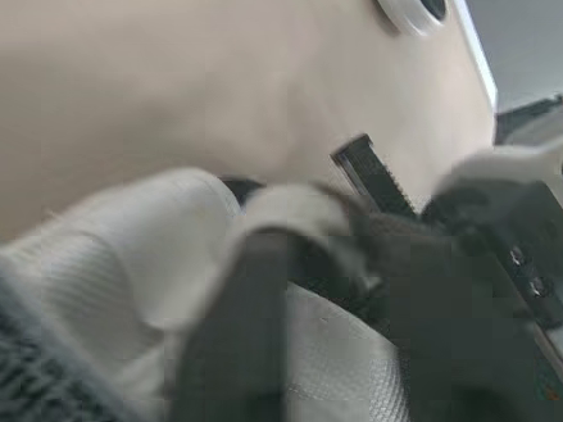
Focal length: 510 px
From where the picture was taken, the point at column 520, row 164 is about 15.0 centimetres away.
The point at column 529, row 263 lies at roughly 14.2 centimetres from the camera.
The point at column 487, row 249 and the point at column 529, row 263 are 1.2 centimetres apart.
